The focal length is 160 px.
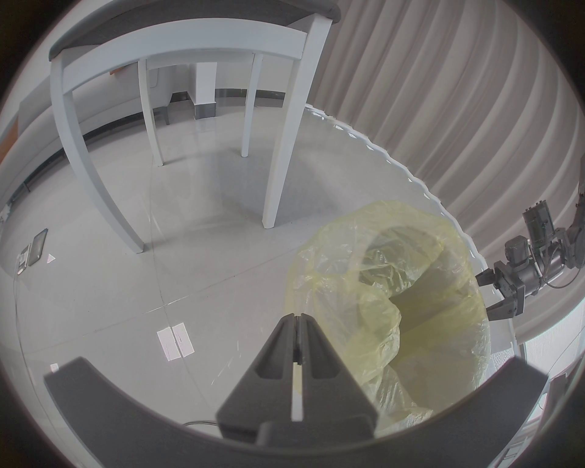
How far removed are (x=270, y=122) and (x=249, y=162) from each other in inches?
23.91

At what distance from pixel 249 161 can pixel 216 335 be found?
0.586 meters

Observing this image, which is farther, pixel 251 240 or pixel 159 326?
pixel 251 240

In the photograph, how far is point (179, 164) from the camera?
1.591 feet

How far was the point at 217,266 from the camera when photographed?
0.325 meters

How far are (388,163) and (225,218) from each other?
4.026ft

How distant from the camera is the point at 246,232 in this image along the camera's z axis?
39.5cm

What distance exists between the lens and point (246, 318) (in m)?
0.280

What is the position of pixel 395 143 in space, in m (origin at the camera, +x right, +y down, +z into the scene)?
(0.830, -0.737, 1.026)

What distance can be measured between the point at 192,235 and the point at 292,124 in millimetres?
330

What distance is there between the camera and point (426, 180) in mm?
960

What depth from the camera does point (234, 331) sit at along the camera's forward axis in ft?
0.858

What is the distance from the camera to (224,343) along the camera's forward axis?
0.794 feet

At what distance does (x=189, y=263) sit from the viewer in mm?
311

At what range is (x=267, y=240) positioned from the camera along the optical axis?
39.6 centimetres

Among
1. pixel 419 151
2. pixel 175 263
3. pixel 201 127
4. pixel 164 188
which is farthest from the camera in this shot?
pixel 419 151

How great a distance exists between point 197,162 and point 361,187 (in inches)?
27.79

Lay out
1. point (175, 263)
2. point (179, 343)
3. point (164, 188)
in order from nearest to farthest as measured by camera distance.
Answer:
point (179, 343) < point (175, 263) < point (164, 188)

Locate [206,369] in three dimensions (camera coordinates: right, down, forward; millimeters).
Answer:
(-152, 239, 203)

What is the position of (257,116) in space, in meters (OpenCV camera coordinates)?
(-0.255, -0.848, 0.959)

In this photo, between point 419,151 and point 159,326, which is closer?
point 159,326

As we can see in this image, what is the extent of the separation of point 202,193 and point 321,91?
176.7cm

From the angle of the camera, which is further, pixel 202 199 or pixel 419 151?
pixel 419 151
